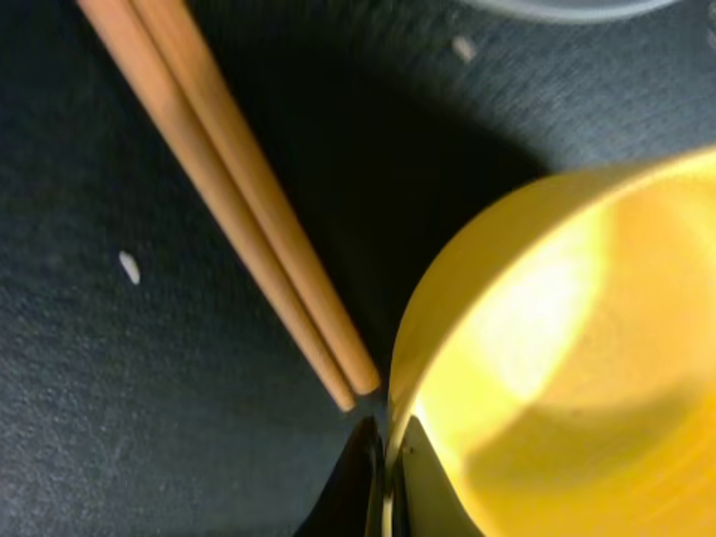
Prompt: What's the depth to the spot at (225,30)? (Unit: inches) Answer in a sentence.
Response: From the lens, the spot at (225,30) is about 3.8 inches away.

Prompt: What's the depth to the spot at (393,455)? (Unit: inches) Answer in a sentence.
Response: From the lens, the spot at (393,455) is about 3.0 inches away.

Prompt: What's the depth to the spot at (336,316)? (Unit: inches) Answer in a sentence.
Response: From the lens, the spot at (336,316) is about 4.7 inches away.

